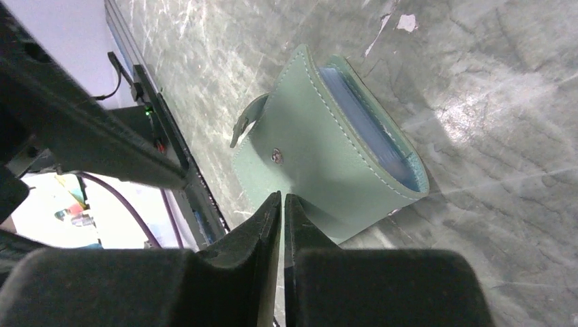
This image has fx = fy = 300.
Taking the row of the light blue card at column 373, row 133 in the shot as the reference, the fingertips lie below it.
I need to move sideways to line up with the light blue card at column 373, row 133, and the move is 3.7 cm right.
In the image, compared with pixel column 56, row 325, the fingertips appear higher.
